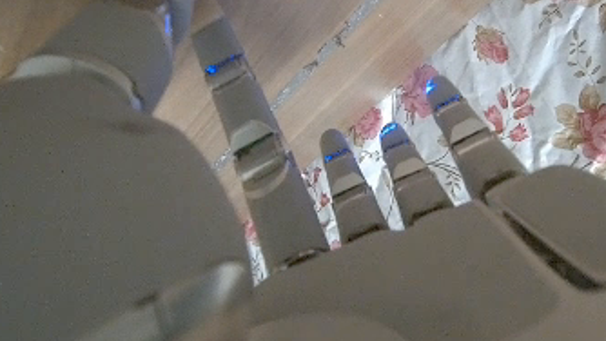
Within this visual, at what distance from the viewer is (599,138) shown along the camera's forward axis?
37.5cm

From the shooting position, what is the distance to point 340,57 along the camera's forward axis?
0.291 meters

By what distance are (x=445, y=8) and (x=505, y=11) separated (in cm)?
13.0

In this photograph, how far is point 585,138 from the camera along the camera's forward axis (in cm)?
38.4

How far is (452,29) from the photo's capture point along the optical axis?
0.434m

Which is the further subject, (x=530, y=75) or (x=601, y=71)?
(x=530, y=75)

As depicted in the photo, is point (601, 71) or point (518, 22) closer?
point (601, 71)

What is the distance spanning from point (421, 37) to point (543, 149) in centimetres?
17.9

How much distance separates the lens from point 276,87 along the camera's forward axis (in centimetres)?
26.8

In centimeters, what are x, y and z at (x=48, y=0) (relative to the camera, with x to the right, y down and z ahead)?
(-6.8, -4.3, 11.6)

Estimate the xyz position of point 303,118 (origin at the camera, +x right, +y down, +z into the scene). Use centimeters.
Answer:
(0.3, -4.5, 37.3)

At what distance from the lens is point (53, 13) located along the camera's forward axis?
12.1 cm

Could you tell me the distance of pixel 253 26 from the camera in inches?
7.29

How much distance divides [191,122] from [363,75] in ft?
0.608

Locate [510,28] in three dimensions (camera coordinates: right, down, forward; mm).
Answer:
(232, -146, 418)

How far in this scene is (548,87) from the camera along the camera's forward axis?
401mm

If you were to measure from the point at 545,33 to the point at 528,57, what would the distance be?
27mm

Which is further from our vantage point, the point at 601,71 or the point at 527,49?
the point at 527,49

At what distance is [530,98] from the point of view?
1.358 feet

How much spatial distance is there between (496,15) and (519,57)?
0.052 metres
